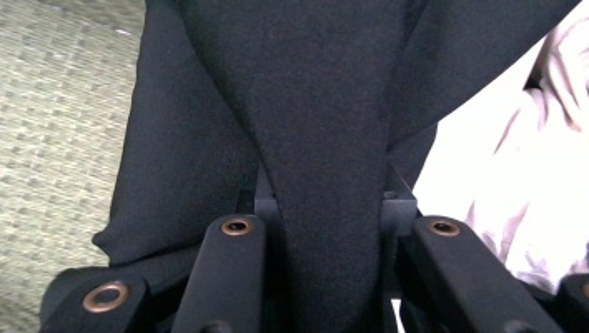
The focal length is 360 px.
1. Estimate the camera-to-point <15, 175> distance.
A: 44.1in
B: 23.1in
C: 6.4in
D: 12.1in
D
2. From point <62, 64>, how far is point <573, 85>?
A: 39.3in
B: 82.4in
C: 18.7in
C
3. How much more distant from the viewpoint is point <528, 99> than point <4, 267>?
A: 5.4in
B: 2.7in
B
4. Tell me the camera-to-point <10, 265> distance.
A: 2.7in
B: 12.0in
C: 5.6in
B
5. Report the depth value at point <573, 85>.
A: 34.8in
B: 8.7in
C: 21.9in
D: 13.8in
D
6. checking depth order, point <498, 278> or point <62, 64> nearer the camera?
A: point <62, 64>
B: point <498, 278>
B
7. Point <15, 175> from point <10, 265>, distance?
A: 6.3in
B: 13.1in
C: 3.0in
C
